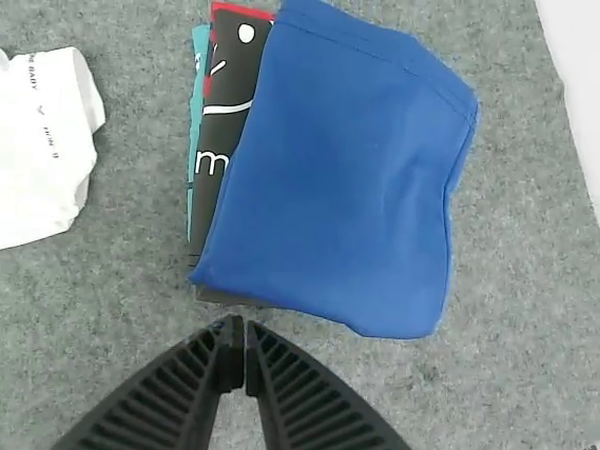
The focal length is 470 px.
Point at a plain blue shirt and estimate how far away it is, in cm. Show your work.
Position in the image: (352, 190)
Edges: (309, 313), (402, 33)
Apparent span = √((402 - 309)² + (313 - 33)²) = 295 px
Actual span ≈ 16.5 cm
Distance = focal length · actual span / apparent span = 470 · 16.5 / 295 = 26.3 cm
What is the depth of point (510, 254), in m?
0.384
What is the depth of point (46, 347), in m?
0.286
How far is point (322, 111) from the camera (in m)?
0.266
